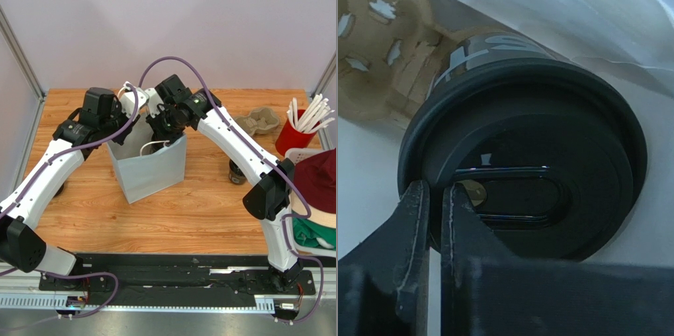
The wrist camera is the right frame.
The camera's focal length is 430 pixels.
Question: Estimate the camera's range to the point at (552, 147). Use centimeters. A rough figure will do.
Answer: Roughly 14 cm from the viewpoint.

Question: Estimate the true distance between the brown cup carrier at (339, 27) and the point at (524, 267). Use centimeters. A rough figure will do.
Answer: It's about 31 cm.

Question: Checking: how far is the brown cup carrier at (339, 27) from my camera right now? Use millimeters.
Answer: Approximately 295 mm.

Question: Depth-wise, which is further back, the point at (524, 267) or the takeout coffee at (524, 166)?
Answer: It's the takeout coffee at (524, 166).

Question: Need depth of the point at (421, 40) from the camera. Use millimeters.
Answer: Estimated at 304 mm.

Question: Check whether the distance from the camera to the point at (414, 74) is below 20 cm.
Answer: no

